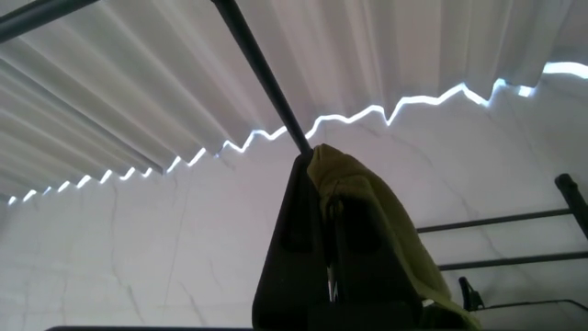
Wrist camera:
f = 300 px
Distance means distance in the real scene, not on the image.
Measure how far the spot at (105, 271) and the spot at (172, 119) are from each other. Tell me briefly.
Roughly 0.89m in a straight line.

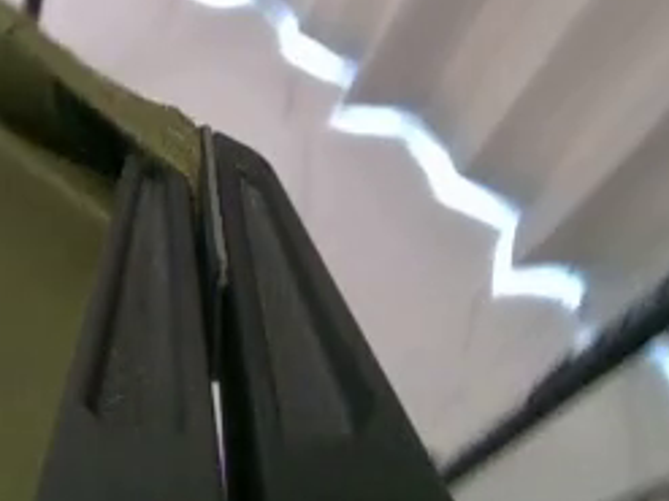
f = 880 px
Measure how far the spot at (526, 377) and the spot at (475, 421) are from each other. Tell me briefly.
Roughly 0.13m in a straight line.

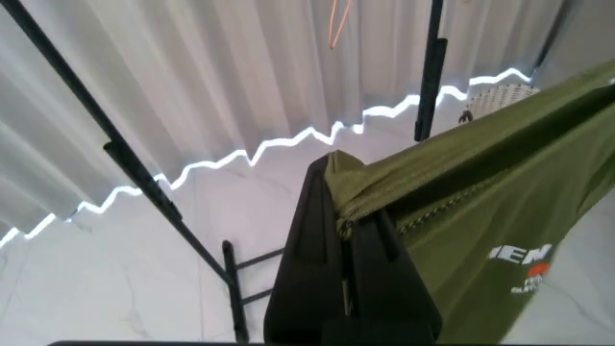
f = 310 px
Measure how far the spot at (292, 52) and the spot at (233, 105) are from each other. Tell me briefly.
Roughly 0.35m in a straight line.

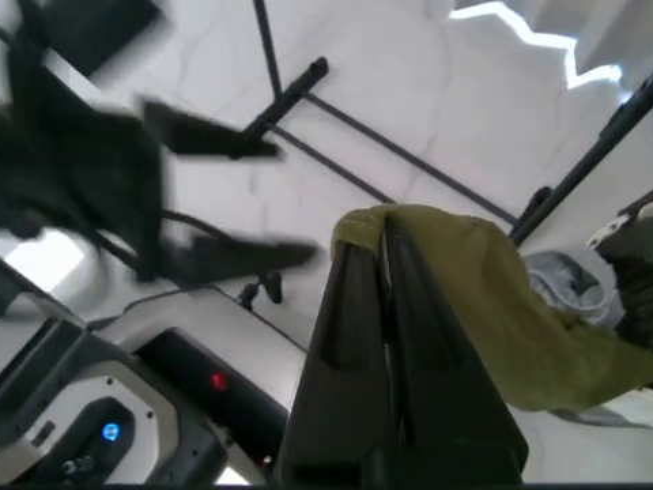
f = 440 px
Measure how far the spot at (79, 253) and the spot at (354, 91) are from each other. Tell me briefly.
Roughly 0.84m in a straight line.

